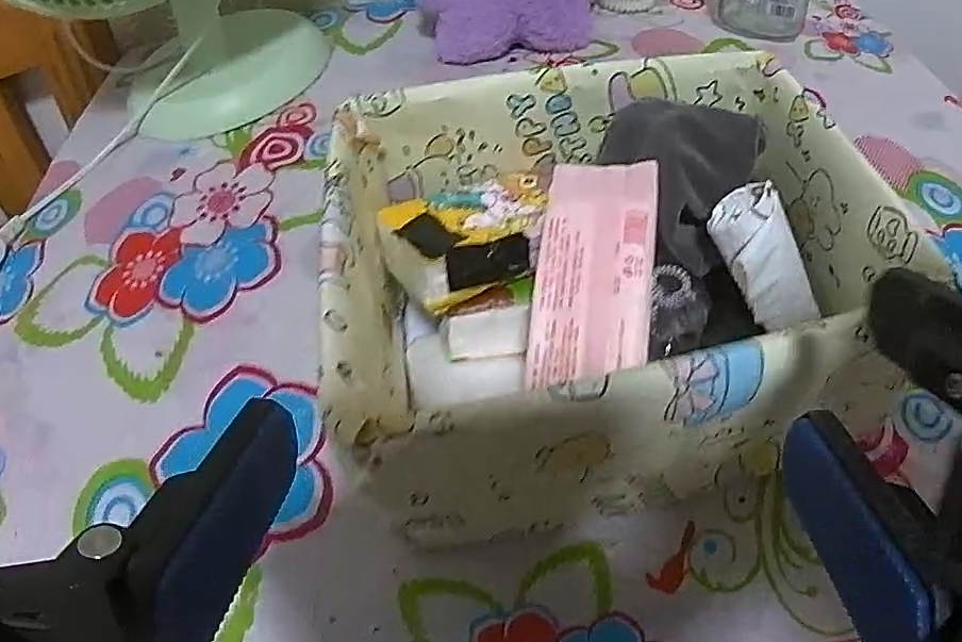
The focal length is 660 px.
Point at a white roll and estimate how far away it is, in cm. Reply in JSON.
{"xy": [762, 249], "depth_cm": 20.7}
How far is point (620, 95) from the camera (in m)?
0.277
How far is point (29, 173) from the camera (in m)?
0.563
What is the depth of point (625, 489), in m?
0.198
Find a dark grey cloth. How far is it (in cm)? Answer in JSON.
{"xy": [676, 132], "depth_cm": 24.2}
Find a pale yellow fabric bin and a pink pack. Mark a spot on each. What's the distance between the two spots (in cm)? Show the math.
Pale yellow fabric bin: pixel (612, 442), depth ≈ 16.2 cm
Pink pack: pixel (592, 269), depth ≈ 22.1 cm
Gap in the image plane ≈ 4.1 cm
Depth gap = 22.1 - 16.2 = 5.9 cm
Total distance = √(gap in the image plane² + depth gap²) = √(4.1² + 5.9²) = 7.2 cm
